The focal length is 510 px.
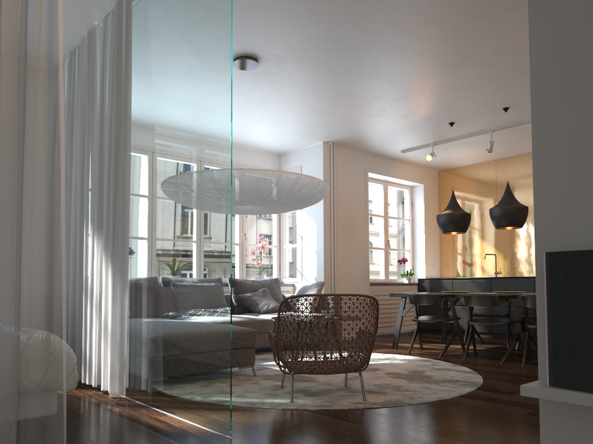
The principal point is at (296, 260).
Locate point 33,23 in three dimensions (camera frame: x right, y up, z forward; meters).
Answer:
(-1.07, 0.97, 2.09)

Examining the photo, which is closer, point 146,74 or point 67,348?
point 67,348

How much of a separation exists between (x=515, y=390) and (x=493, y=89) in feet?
10.4

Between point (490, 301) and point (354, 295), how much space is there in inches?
92.8

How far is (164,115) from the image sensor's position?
3232mm

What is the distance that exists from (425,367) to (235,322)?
1976mm

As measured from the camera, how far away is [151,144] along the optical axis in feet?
11.0

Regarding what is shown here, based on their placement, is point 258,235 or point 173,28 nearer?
point 173,28

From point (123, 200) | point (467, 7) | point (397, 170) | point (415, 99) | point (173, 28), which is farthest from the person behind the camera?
point (397, 170)

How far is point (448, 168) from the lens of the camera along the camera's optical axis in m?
8.83

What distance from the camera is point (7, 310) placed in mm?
1917

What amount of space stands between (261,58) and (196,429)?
10.7ft

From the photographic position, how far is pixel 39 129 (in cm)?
204

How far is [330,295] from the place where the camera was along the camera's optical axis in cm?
322

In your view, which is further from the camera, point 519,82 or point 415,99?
point 415,99

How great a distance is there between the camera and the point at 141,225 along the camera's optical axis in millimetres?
3444

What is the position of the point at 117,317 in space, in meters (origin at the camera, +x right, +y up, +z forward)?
(-1.17, -0.37, 3.34)

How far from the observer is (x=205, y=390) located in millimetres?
2771

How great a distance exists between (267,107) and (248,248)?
165 feet

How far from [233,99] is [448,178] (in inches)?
186

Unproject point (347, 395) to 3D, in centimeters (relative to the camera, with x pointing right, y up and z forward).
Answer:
(35, -93, 353)

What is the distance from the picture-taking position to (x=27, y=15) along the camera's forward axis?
203 cm

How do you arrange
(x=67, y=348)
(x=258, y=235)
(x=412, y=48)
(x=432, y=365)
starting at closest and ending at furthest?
1. (x=67, y=348)
2. (x=412, y=48)
3. (x=432, y=365)
4. (x=258, y=235)
